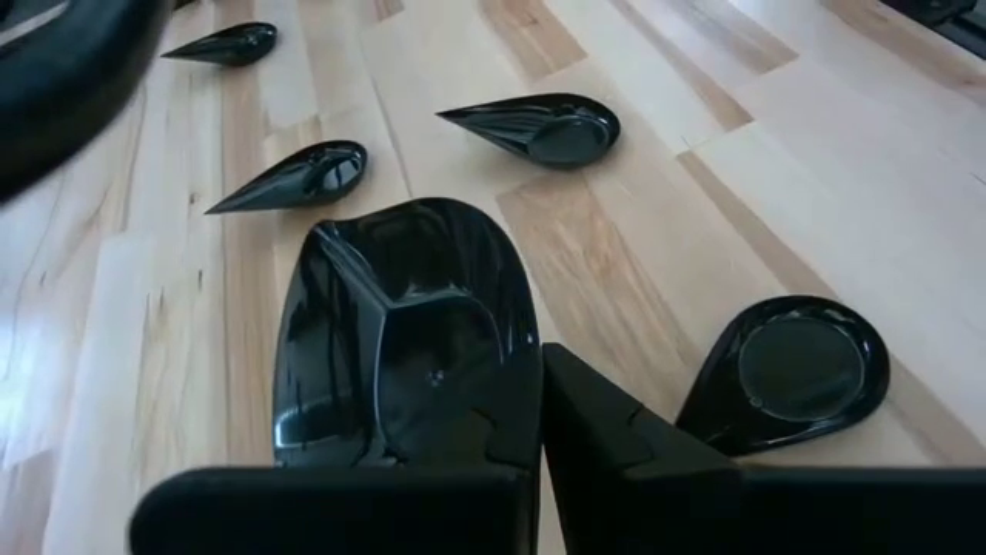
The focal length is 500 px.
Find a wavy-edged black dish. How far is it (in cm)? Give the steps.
Position in the image: (556, 128)
Edge pixels: (467, 131), (620, 131)
Size in the image = 620 − 467 = 153 px
Actual size ≈ 8.3 cm
Depth = focal length × actual size / size in the image = 500 × 8.3 / 153 = 27.1 cm
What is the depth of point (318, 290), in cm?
15.7
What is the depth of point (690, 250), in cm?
22.5
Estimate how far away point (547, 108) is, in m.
0.28
